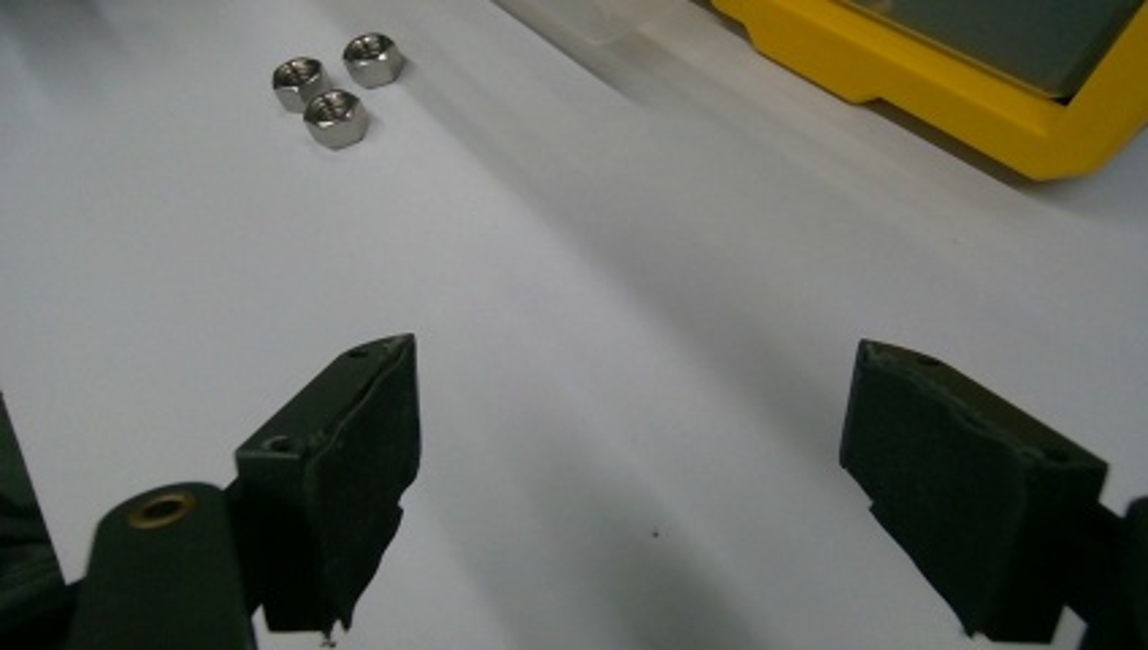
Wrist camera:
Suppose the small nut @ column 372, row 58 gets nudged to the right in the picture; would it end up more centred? yes
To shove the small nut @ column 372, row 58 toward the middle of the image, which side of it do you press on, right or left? left
